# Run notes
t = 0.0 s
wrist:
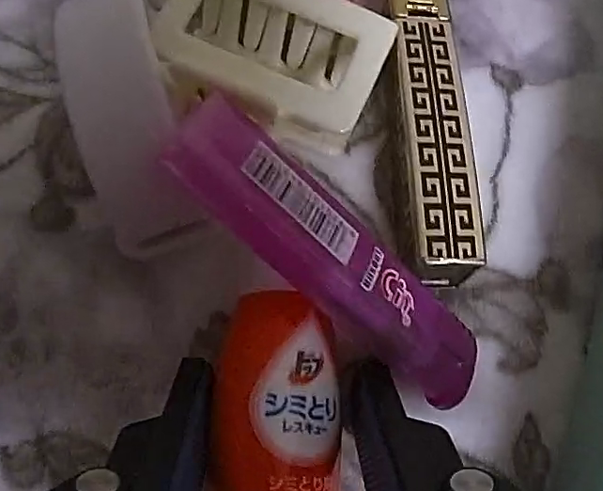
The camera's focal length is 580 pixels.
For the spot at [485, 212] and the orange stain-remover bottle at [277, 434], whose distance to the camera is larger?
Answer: spot at [485, 212]
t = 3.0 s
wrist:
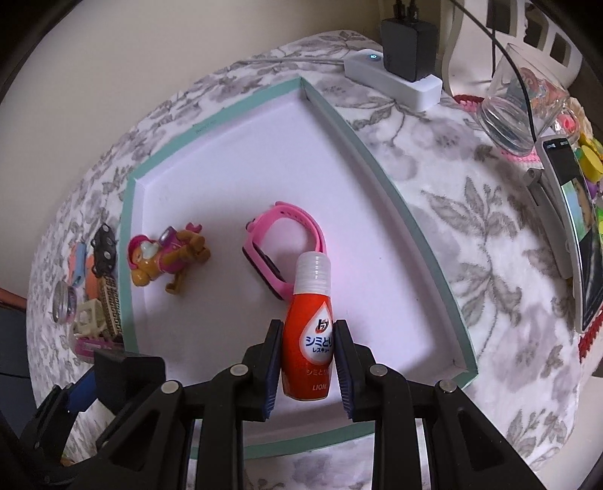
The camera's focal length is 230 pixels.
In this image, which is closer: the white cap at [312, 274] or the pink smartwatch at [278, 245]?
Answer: white cap
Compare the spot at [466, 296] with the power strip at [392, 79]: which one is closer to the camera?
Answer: spot at [466, 296]
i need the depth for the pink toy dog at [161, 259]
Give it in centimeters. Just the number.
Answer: 15.3
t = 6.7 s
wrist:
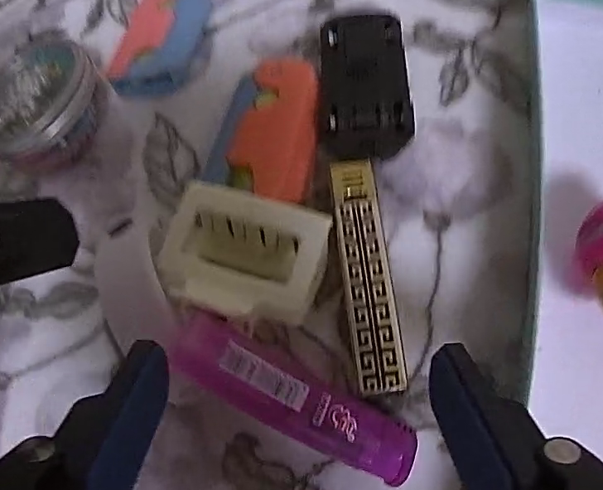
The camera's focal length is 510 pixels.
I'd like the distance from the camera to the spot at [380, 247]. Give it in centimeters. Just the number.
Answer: 16.4
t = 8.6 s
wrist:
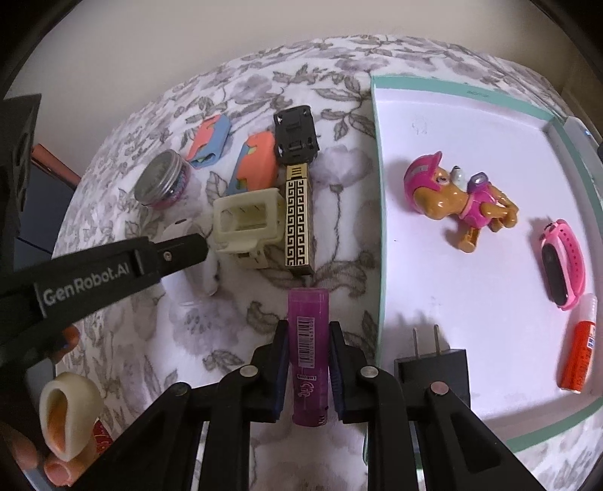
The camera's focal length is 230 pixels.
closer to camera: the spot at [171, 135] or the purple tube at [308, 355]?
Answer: purple tube at [308, 355]
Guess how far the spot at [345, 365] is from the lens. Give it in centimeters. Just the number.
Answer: 8.5
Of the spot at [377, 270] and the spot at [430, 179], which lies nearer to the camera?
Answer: spot at [430, 179]
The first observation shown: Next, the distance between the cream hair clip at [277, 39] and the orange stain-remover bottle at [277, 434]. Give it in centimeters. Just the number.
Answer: 8.3
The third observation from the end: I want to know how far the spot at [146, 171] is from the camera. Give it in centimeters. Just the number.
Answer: 21.2
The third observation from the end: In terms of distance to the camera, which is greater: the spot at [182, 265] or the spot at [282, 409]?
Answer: spot at [182, 265]
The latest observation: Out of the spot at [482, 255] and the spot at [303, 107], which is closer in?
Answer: spot at [482, 255]
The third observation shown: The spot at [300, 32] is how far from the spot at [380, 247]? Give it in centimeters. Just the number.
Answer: 12.9
